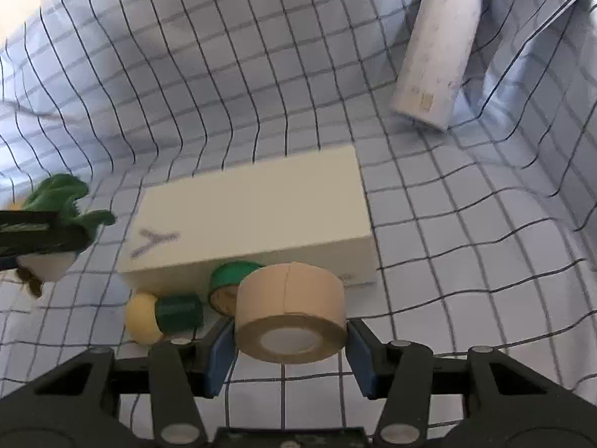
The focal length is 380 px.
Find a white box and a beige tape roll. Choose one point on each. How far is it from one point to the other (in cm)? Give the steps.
White box: at (250, 220), depth ≈ 23.4 cm
Beige tape roll: at (289, 318), depth ≈ 11.6 cm
Gap in the image plane ≈ 4.3 cm
Depth gap = 23.4 - 11.6 = 11.8 cm
Straight-line distance = √(gap in the image plane² + depth gap²) = √(4.3² + 11.8²) = 12.6 cm
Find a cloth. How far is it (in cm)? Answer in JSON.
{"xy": [232, 54], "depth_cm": 36.2}
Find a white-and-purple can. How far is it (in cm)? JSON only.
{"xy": [439, 44], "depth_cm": 28.2}
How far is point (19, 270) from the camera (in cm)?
17.0
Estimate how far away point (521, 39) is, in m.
0.243
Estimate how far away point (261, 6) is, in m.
0.331
